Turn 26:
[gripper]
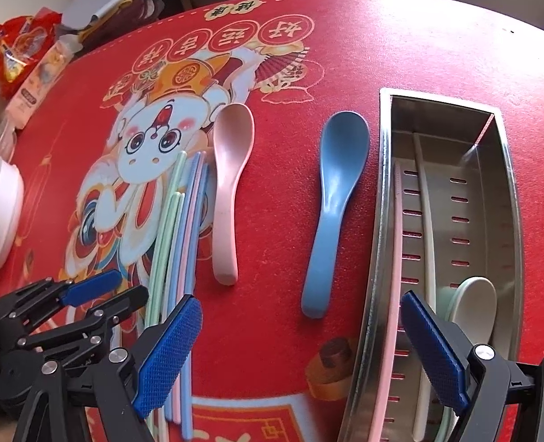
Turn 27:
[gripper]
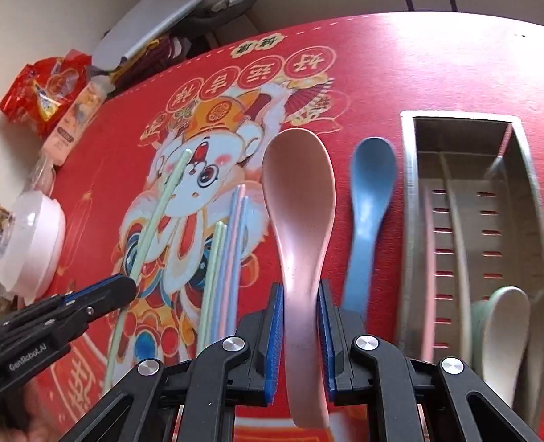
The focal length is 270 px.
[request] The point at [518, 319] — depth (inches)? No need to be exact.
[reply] The range from the camera to the point at [518, 319] is 4 inches.
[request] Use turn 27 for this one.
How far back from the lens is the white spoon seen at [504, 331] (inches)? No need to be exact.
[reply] The distance between the lens and the white spoon seen at [504, 331] is 4 inches.
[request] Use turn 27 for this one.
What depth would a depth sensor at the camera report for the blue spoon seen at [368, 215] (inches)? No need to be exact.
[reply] The camera is separated from the blue spoon seen at [368, 215] by 7 inches.
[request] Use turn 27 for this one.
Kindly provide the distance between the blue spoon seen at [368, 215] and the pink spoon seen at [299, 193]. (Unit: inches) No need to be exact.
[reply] The segment joining the blue spoon seen at [368, 215] and the pink spoon seen at [299, 193] has a length of 3 inches.
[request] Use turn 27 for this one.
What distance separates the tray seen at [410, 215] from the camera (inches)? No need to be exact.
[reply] Relative to the camera, the tray seen at [410, 215] sits at a depth of 6 inches.
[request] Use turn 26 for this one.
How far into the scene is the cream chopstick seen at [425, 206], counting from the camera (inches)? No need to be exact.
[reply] The cream chopstick seen at [425, 206] has a depth from the camera of 7 inches.
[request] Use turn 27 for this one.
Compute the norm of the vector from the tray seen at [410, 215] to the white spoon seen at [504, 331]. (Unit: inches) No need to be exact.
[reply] Measured in 3D, the distance from the tray seen at [410, 215] to the white spoon seen at [504, 331] is 4 inches.
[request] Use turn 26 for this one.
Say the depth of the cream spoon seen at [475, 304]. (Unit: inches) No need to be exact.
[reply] From the lens, the cream spoon seen at [475, 304] is about 5 inches away.
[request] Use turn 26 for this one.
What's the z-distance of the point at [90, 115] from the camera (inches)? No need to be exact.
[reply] From the look of it, the point at [90, 115] is 13 inches from the camera.
